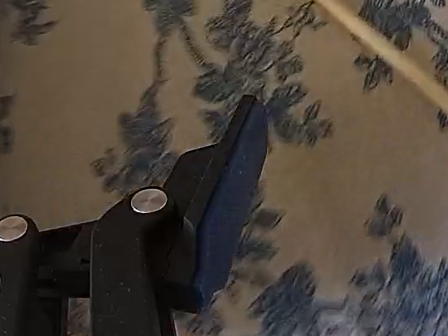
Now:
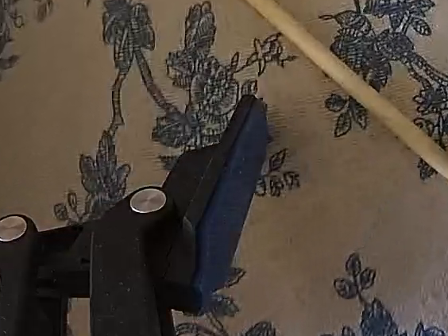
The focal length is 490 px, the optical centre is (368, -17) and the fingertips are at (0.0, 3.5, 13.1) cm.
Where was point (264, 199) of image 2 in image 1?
[300, 148]
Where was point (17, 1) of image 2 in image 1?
out of view
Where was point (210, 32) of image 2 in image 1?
[248, 0]
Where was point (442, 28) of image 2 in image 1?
out of view
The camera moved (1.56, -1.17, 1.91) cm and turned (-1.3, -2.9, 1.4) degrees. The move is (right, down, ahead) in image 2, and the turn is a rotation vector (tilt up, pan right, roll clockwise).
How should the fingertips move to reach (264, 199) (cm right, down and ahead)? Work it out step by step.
Match in image 1: (300, 148)
Lens distortion: too large to triangulate
Estimated depth ≈ 11.6 cm
Right of the camera ≈ -2.7 cm
Down from the camera ≈ 5.6 cm
From the fingertips = (right, down, depth) - fingertips = (-2.7, 5.6, 11.6) - (0.0, 3.5, 13.1) = (-2.7, 2.1, -1.5) cm
Is that point where the fingertips would close? maybe
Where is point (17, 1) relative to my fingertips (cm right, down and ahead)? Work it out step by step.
Match in image 1: out of view, so can't triangulate
Estimated depth ≈ 14.3 cm
Right of the camera ≈ -12.6 cm
Down from the camera ≈ 0.6 cm
From the fingertips = (right, down, depth) - fingertips = (-12.6, 0.6, 14.3) - (0.0, 3.5, 13.1) = (-12.6, -2.9, 1.2) cm
Is that point where the fingertips would close? no
